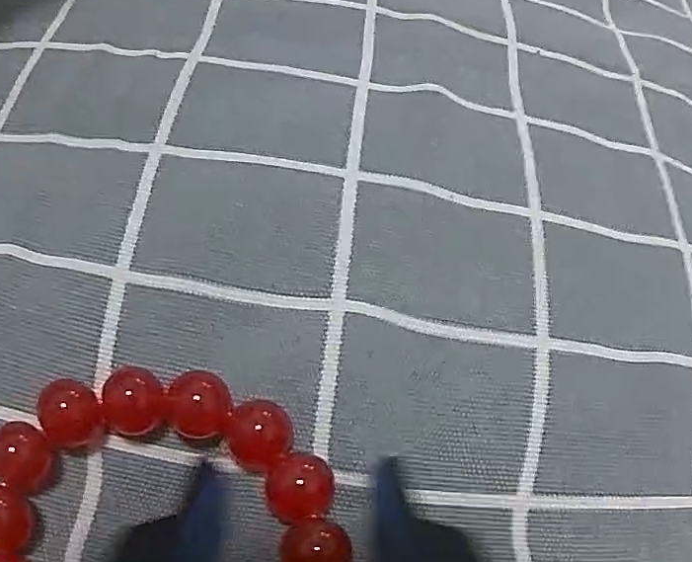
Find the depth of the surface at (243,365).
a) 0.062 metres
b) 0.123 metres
b
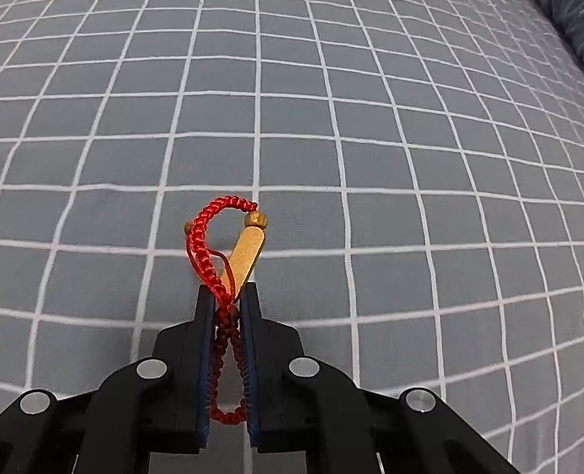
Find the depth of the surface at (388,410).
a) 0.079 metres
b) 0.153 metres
a
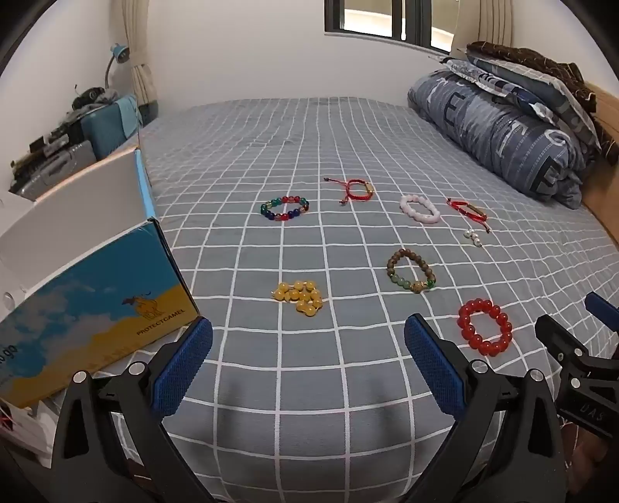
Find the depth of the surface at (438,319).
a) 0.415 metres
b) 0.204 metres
b
